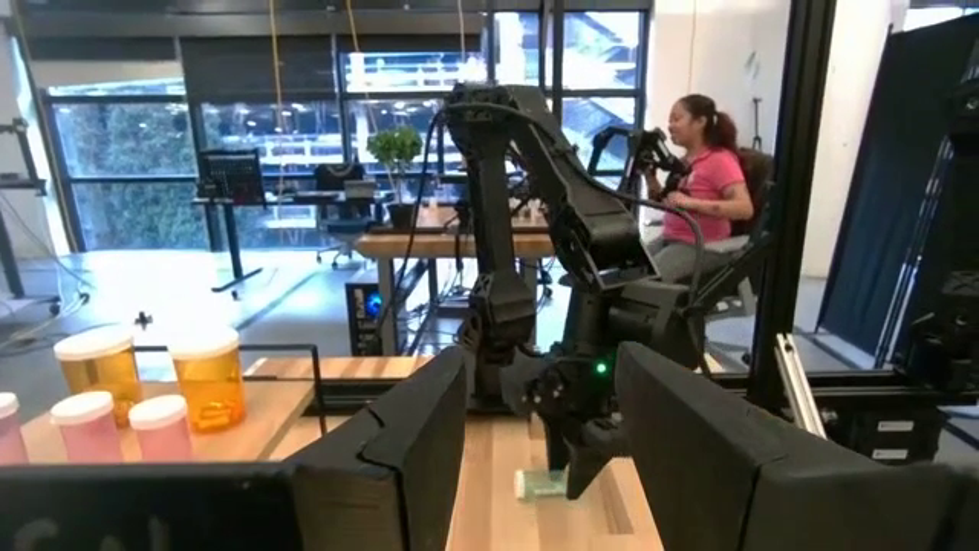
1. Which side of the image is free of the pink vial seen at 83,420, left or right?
right
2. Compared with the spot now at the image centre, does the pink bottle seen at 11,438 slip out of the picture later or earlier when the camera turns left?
later
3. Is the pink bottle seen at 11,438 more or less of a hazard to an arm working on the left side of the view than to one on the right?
more
